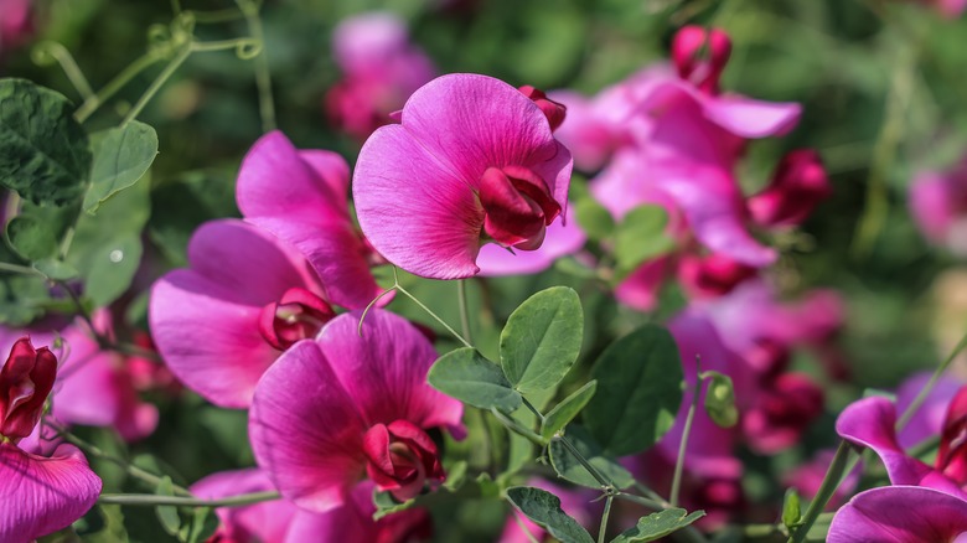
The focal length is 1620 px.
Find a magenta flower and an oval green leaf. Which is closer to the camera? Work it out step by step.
Magenta flower: pixel (461, 176), depth ≈ 23.2 cm
Oval green leaf: pixel (635, 391), depth ≈ 25.9 cm
Depths: 23.2 < 25.9
Closer: magenta flower
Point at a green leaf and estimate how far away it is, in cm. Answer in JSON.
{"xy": [110, 244], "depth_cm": 28.8}
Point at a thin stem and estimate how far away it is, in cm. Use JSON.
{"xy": [187, 500], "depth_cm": 24.1}
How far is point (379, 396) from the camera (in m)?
0.241
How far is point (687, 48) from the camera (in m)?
0.293
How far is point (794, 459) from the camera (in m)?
0.327
